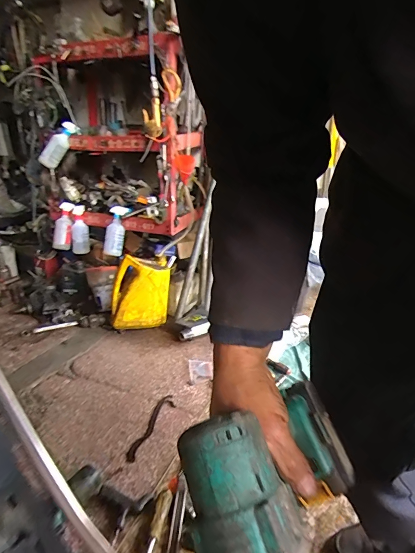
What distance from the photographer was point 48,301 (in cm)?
158.5

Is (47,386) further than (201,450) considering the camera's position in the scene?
Yes

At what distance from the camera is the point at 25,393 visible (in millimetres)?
1098

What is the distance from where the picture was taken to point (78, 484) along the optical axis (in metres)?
0.751

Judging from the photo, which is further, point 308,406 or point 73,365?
point 73,365

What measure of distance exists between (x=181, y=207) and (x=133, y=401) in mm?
937

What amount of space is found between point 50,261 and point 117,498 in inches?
55.26

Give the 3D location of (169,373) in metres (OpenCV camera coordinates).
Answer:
(-0.130, 0.334, 1.220)

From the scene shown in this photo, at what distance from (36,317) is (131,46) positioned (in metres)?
1.206

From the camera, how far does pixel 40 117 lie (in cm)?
165.6

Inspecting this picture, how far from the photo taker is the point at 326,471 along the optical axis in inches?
13.04

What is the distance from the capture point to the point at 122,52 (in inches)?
56.23

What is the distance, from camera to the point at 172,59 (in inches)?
52.72

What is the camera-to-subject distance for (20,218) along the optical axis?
2026 millimetres

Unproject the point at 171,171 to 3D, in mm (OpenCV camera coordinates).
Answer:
(-145, -424, 1430)

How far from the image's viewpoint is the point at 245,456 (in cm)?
21.1

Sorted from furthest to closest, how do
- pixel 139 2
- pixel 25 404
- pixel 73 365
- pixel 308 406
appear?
pixel 139 2
pixel 73 365
pixel 25 404
pixel 308 406

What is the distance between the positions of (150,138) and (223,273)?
1.208 meters

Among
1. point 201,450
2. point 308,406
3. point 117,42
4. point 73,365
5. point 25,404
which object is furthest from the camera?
point 117,42

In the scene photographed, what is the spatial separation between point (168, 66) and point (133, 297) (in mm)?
896

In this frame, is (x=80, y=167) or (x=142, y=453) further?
(x=80, y=167)

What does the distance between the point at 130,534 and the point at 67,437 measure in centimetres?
33.4

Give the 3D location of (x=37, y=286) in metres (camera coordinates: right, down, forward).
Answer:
(-0.840, 0.049, 1.744)
